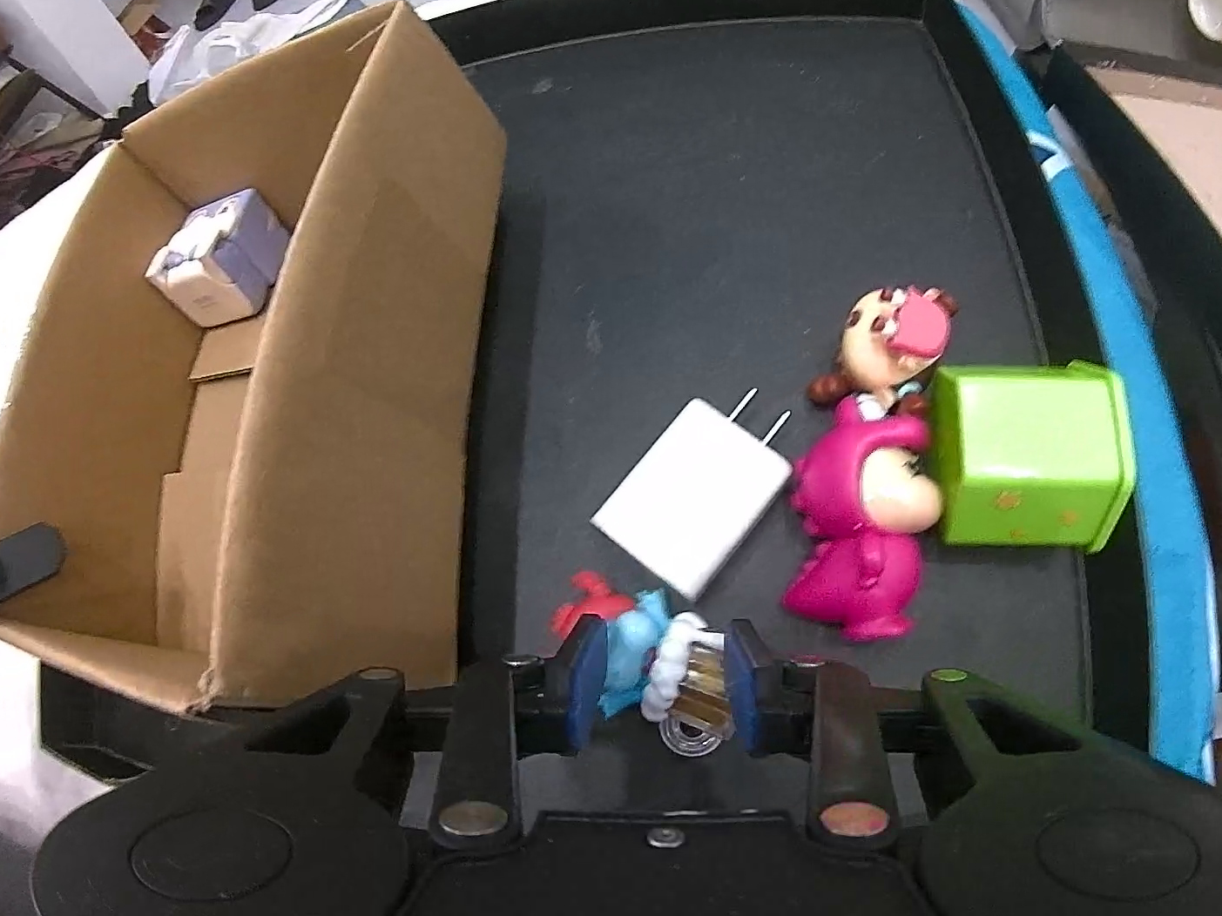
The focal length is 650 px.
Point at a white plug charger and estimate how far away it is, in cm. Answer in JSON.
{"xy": [692, 502], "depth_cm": 18.0}
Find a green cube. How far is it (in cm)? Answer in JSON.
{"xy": [1031, 459], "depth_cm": 14.7}
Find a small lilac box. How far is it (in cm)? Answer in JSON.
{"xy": [214, 252], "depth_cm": 19.7}
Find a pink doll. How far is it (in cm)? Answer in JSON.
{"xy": [855, 511], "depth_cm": 16.5}
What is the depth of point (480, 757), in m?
0.068
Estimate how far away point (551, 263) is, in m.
0.231
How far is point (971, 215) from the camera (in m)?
0.217
